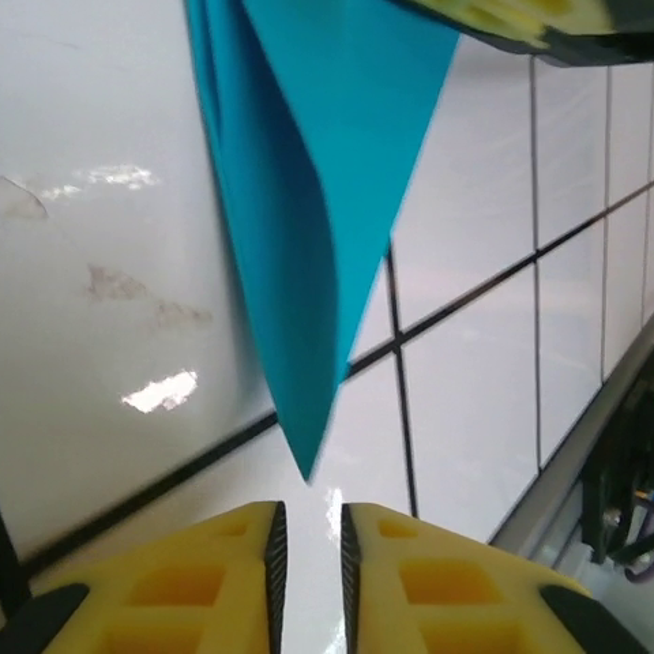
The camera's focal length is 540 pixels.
In this camera frame, is the paper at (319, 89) above or below where the gripper is pointing, i.e. should it move up or down? Up
How far must you still advance to be level with the paper? A rough figure will do. Say it as you would aloud. Five centimetres
